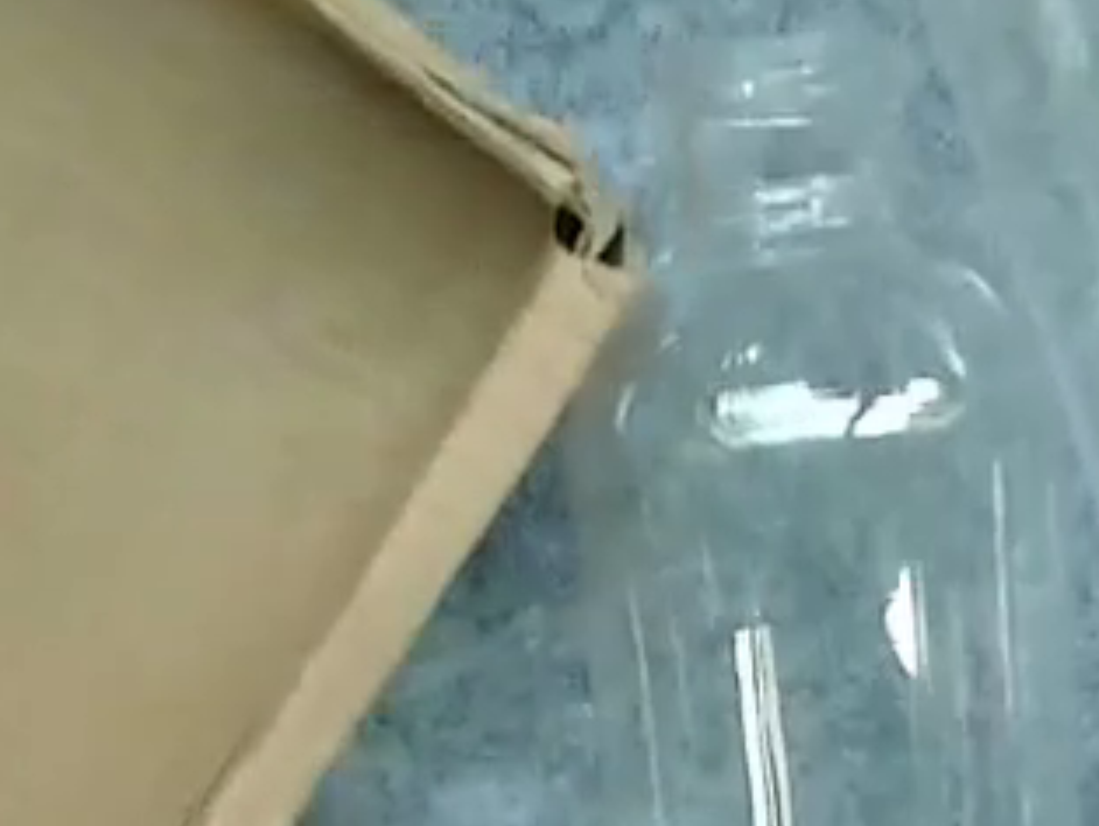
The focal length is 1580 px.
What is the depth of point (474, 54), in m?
0.152
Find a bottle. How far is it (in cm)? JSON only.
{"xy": [813, 470], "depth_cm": 16.3}
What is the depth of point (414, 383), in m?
0.159
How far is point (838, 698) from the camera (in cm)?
16.8
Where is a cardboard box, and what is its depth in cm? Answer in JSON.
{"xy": [26, 327], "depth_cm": 15.9}
